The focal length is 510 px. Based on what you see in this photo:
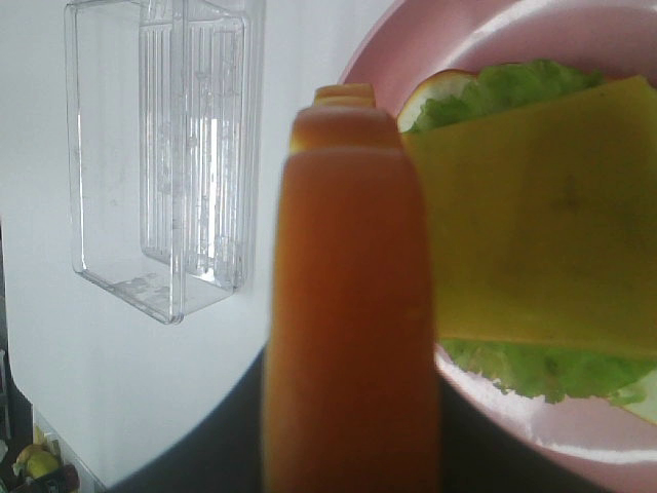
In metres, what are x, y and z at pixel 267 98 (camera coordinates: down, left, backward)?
(-0.073, 0.035, -0.293)

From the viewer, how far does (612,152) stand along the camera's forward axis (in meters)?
0.148

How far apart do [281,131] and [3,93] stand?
1.539 ft

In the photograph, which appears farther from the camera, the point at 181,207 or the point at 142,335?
the point at 142,335

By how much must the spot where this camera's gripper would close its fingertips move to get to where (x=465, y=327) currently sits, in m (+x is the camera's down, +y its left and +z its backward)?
(0.005, -0.050, -0.067)

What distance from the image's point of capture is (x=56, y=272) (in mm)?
553

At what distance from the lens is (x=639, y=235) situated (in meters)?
0.145

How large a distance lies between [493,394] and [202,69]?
251mm

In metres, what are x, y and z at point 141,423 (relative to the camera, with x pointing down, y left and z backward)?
(0.173, 0.165, -0.455)

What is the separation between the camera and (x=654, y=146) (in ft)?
0.464

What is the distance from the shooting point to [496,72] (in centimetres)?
17.6

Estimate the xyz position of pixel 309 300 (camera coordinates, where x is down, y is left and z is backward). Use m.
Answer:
(0.009, 0.002, -0.060)

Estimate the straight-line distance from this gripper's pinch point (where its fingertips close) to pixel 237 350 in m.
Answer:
0.234

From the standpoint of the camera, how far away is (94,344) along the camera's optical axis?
0.505 metres

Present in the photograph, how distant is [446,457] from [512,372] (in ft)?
0.411

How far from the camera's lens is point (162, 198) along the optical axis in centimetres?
37.9

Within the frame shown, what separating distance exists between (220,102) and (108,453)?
39.0 cm

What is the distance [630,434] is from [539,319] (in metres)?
0.052

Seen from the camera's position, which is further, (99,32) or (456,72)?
(99,32)

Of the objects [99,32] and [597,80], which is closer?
[597,80]

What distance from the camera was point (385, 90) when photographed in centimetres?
22.0

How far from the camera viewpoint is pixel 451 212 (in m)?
0.185

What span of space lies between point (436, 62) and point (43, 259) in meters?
0.524

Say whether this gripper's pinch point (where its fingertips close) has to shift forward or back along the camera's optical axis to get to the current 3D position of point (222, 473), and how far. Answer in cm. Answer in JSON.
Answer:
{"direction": "back", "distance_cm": 5.6}

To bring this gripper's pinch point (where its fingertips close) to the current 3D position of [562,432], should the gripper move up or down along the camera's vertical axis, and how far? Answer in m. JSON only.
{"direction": "down", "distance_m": 0.044}

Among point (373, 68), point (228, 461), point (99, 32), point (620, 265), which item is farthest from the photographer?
point (99, 32)

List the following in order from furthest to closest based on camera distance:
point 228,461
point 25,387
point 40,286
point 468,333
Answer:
point 25,387, point 40,286, point 468,333, point 228,461
